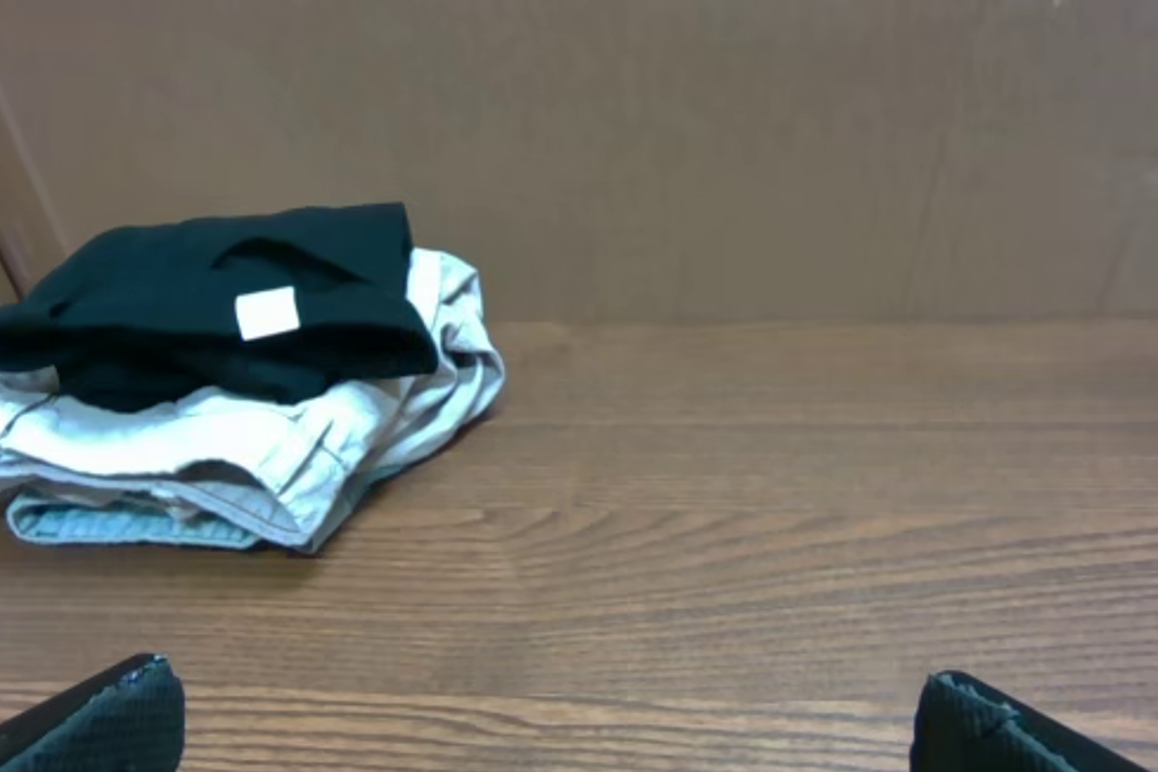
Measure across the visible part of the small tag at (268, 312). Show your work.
Actual size: about 2.7 cm
Edge pixels: (237, 319), (295, 307)
Apparent size = sqrt((295 - 237)^2 + (319 - 307)^2) = 59 px
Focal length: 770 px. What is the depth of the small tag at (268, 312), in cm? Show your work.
Distance = focal length * actual size / apparent size = 770 * 2.7 / 59 = 35.2 cm
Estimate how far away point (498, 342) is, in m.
0.59
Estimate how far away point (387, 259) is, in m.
0.43
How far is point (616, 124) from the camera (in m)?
0.53
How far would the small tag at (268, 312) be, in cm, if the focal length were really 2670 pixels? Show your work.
Distance = focal length * actual size / apparent size = 2670 * 2.7 / 59 = 122.2 cm
